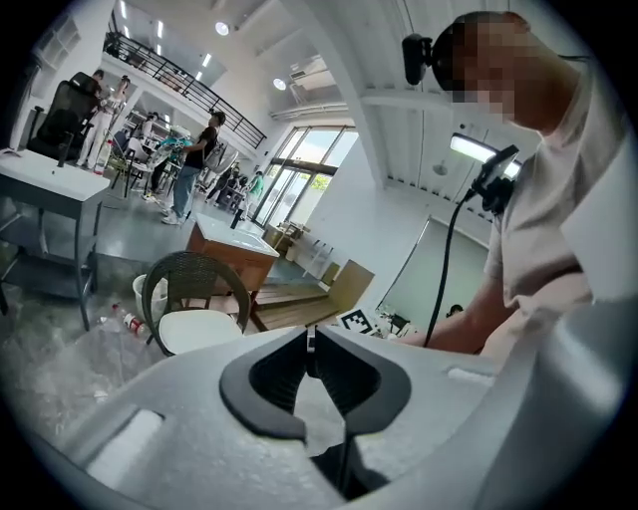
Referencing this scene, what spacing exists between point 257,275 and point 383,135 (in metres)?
2.689

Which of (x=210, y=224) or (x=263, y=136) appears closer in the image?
(x=210, y=224)

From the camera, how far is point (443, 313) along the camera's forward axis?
2.277 metres

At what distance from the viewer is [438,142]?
56.31 inches

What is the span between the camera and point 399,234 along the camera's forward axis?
2854mm

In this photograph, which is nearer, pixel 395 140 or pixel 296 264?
pixel 395 140

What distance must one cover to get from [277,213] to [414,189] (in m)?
4.205

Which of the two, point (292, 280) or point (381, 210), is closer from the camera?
point (292, 280)

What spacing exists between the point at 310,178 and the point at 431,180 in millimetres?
3562

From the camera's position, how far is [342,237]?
341.5 centimetres

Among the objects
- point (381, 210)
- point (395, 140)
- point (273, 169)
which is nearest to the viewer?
point (395, 140)

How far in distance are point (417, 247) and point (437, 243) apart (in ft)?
1.409

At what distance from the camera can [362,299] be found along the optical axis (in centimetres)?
292.7

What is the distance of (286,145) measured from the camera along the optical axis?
19.251 ft

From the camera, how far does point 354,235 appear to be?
10.785ft

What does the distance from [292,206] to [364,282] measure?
332.7cm

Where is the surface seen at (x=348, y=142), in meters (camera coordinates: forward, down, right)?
(4.256, -3.645, 1.030)

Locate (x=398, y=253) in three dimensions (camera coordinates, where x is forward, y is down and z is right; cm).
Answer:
(279.7, 0.1, 162.0)

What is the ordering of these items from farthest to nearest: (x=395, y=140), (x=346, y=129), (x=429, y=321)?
(x=346, y=129), (x=429, y=321), (x=395, y=140)

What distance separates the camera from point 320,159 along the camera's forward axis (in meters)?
4.669

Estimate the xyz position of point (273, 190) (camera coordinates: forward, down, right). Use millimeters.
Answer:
(5587, -2487, -1716)

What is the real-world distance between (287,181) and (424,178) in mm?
4498

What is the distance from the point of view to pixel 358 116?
1534mm
